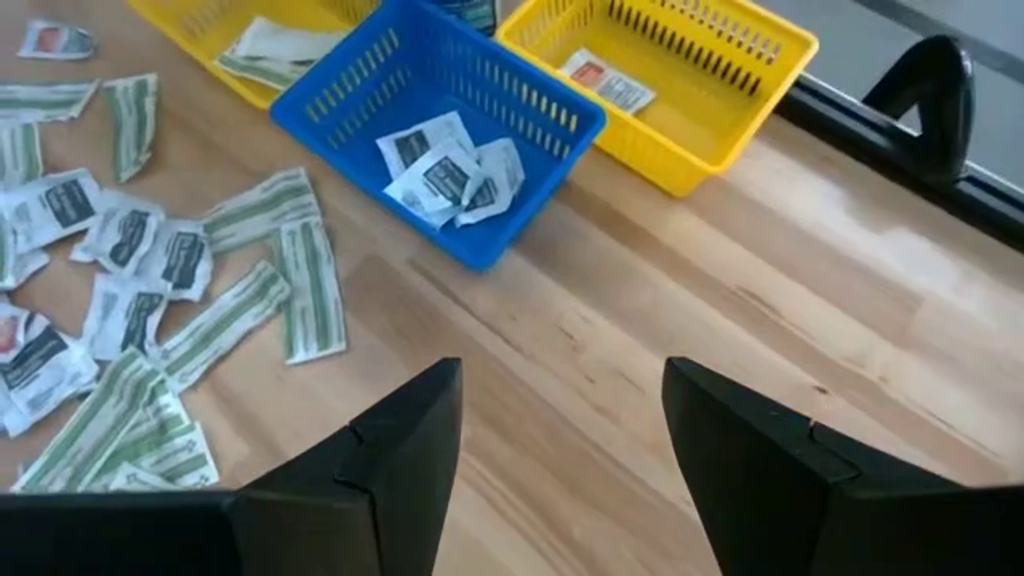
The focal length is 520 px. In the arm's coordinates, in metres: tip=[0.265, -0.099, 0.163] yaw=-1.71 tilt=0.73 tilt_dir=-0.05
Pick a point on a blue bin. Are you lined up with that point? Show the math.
Blue bin: pixel (501, 116)
Where the gripper would land if lowered vertically: (569, 442)
Error right in the image: about -0.037 m
Error up in the image: about 0.201 m
Image right, in the arm's axes = (cos(yaw), sin(yaw)) = (cos(-1.71), sin(-1.71)) = (-0.139, -0.990)
Image up, in the arm's axes = (-sin(yaw), cos(yaw)) = (0.990, -0.139)
Move = error right * image right + error up * image up = -0.037 * (-0.139, -0.990) + 0.201 * (0.990, -0.139) = (0.204, 0.009) m
Goal = tip + move = (0.265, -0.099) + (0.204, 0.009) = (0.469, -0.090) m
Distance to move = sqrt(0.204^2 + 0.009^2) = 0.204 m
Lined up (within 0.02 m)? 0.204 >= 0.02, so no
